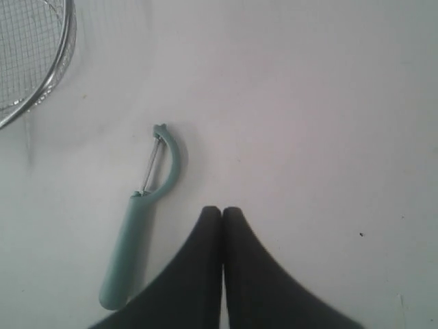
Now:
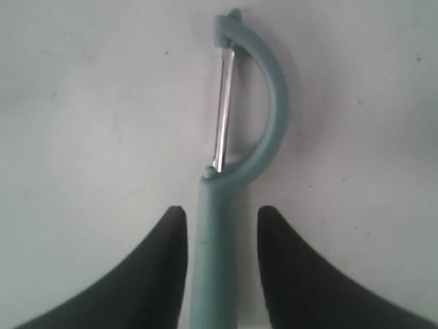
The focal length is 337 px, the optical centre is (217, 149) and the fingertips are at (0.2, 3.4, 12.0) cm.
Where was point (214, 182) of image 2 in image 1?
[134, 197]
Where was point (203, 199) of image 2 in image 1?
[129, 206]
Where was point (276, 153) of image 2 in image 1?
[169, 191]
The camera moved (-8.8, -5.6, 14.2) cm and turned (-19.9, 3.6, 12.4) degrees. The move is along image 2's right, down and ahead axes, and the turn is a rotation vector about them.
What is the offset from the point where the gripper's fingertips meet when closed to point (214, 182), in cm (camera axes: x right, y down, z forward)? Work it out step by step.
In image 1: (134, 197)
Lens distortion: small
Corrected for the turn = (134, 197) rotated by (19.9, -3.6, -12.4) degrees = (111, 99)
Disparity in x = 111 - 214 = -103 px
Pixels from centre = 111 - 217 = -106 px
Depth = (focal length * move right - pixels from centre * move ahead) / disparity = (337 * (-8.8) - (-106) * 14.2) / (-103) = (-2965.6 - (-1505.2)) / (-103) = -1460.4 / (-103) = 14.2 cm
Right of the camera = (x - centre x) * depth / focal length = (214 - 217) * 14.2 / 337 = -0.1 cm
Down from the camera = (y - centre y) * depth / focal length = (182 - 149) * 14.2 / 337 = 1.4 cm
Offset = (right, down, depth) - fingertips = (-0.1, 1.4, 14.2) - (0.2, 3.4, 12.0) = (-0.3, -2.0, 2.2) cm
Between the fingers? no
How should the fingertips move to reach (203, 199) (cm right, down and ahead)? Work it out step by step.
In image 1: (129, 206)
Lens distortion: small
Corrected for the turn = (129, 206) rotated by (19.9, -3.6, -12.4) degrees = (108, 109)
Disparity in x = 108 - 203 = -95 px
Pixels from centre = 108 - 217 = -109 px
Depth = (focal length * move right - pixels from centre * move ahead) / disparity = (337 * (-8.8) - (-109) * 14.2) / (-95) = (-2965.6 - (-1547.8)) / (-95) = -1417.8 / (-95) = 14.9 cm
Right of the camera = (x - centre x) * depth / focal length = (203 - 217) * 14.9 / 337 = -0.6 cm
Down from the camera = (y - centre y) * depth / focal length = (199 - 149) * 14.9 / 337 = 2.2 cm
Offset = (right, down, depth) - fingertips = (-0.6, 2.2, 14.9) - (0.2, 3.4, 12.0) = (-0.8, -1.2, 2.9) cm
Between the fingers? no
